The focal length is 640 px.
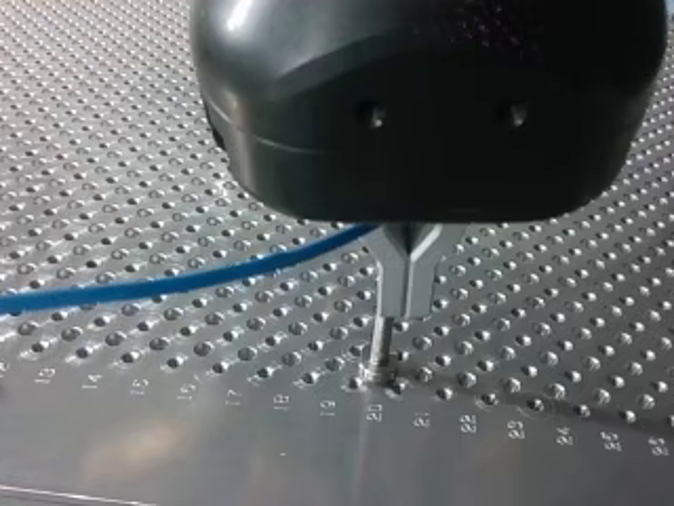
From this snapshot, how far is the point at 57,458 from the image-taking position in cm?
24.2

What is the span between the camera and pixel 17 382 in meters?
0.270

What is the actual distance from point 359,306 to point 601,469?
0.431ft

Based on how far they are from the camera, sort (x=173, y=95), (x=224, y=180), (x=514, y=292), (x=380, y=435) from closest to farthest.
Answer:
(x=380, y=435), (x=514, y=292), (x=224, y=180), (x=173, y=95)

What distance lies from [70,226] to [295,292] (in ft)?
0.437

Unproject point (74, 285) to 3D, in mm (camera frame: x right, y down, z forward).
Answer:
(-129, 16, 320)

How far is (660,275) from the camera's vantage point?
35.7 cm

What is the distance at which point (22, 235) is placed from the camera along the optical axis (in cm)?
35.0

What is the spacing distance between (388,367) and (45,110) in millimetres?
333

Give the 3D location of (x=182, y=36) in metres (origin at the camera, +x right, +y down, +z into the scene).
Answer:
(-0.141, -0.198, 0.600)

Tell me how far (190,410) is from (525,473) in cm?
13.7

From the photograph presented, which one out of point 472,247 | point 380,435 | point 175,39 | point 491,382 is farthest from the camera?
point 175,39

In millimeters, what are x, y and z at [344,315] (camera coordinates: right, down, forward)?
(4, 31, 314)

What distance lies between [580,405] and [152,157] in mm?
299

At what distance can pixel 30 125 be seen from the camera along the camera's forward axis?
0.445 m

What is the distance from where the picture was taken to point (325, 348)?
29.5 cm

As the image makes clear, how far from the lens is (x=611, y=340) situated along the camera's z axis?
0.312 meters

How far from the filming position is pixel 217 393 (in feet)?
0.890

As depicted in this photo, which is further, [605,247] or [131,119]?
[131,119]

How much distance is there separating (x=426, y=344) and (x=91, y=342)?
0.154 meters

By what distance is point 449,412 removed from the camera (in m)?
0.270

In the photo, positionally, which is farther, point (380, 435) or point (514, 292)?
point (514, 292)

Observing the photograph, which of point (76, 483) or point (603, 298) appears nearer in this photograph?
point (76, 483)
